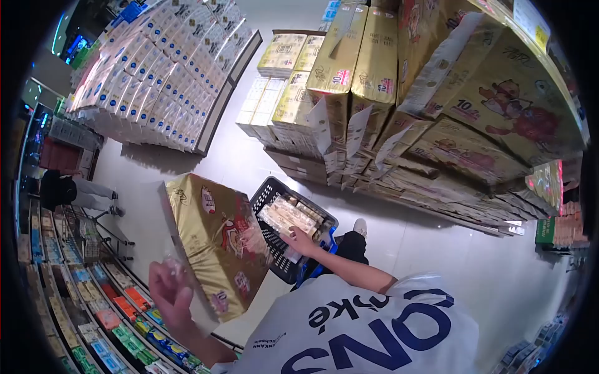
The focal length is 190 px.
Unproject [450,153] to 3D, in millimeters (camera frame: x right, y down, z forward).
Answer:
(426, -107, 424)

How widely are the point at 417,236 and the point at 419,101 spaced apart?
51.22 inches

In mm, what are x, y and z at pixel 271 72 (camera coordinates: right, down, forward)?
(-119, -455, 639)

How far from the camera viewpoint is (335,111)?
0.408 meters

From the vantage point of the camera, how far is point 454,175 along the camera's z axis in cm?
50.7

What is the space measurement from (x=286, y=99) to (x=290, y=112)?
5.4 cm

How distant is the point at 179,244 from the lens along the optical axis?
0.850 ft

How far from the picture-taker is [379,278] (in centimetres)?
40.0

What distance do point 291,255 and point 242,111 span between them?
2.648ft

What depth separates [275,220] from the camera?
114.5cm

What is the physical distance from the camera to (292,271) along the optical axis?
37.65 inches

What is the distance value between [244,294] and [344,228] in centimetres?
115.5

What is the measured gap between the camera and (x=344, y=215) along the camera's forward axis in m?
1.429

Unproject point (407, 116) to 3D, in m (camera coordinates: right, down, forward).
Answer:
(0.206, -0.144, 0.318)

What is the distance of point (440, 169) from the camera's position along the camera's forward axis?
20.57 inches

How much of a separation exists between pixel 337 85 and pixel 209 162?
177.5 centimetres

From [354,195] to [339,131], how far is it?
3.240ft

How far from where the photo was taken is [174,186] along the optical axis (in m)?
0.278

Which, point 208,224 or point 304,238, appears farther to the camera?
point 304,238
